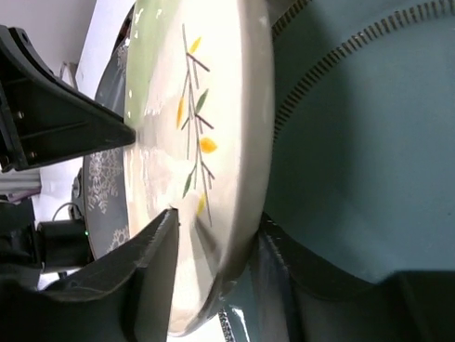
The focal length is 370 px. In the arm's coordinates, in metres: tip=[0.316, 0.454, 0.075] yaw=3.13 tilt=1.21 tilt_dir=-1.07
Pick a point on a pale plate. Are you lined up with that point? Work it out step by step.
Pale plate: pixel (200, 98)
Going straight down, the gripper lands at: (285, 214)
Error right in the image ≈ -0.003 m
Error up in the image ≈ 0.049 m
Image right, in the arm's axes = (cos(yaw), sin(yaw)) = (cos(3.13), sin(3.13)) = (-1.000, 0.012)
Image up, in the arm's axes = (-sin(yaw), cos(yaw)) = (-0.012, -1.000)
Move = error right × image right + error up × image up = -0.003 × (-1.000, 0.012) + 0.049 × (-0.012, -1.000) = (0.002, -0.049) m
Goal = tip + move = (0.316, 0.454) + (0.002, -0.049) = (0.318, 0.405) m
Length of the move = √(0.002² + (-0.049)²) = 0.049 m
Lined up (within 0.02 m)? 0.049 ≥ 0.02, so no
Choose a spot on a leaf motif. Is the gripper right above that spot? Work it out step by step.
Leaf motif: pixel (208, 146)
Going straight down, the gripper lands at: (285, 214)
Error right in the image ≈ 0.008 m, after correcting for the viewing angle (in raw pixels, the point is left of the landing spot)
Error up in the image ≈ 0.027 m
Image right, in the arm's axes = (cos(yaw), sin(yaw)) = (cos(3.13), sin(3.13)) = (-1.000, 0.012)
Image up, in the arm's axes = (-sin(yaw), cos(yaw)) = (-0.012, -1.000)
Move = error right × image right + error up × image up = 0.008 × (-1.000, 0.012) + 0.027 × (-0.012, -1.000) = (-0.008, -0.027) m
Goal = tip + move = (0.316, 0.454) + (-0.008, -0.027) = (0.308, 0.427) m
Length of the move = √((-0.008)² + (-0.027)²) = 0.028 m
Lined up (within 0.02 m)? 0.028 ≥ 0.02, so no
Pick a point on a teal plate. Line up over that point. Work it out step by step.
Teal plate: pixel (392, 180)
Going straight down, the gripper lands at: (285, 214)
Error right in the image ≈ 0.052 m
Error up in the image ≈ 0.014 m
Image right, in the arm's axes = (cos(yaw), sin(yaw)) = (cos(3.13), sin(3.13)) = (-1.000, 0.012)
Image up, in the arm's axes = (-sin(yaw), cos(yaw)) = (-0.012, -1.000)
Move = error right × image right + error up × image up = 0.052 × (-1.000, 0.012) + 0.014 × (-0.012, -1.000) = (-0.052, -0.013) m
Goal = tip + move = (0.316, 0.454) + (-0.052, -0.013) = (0.264, 0.441) m
Length of the move = √((-0.052)² + (-0.013)²) = 0.054 m
Lined up to begin with (within 0.02 m)? 0.054 ≥ 0.02, so no
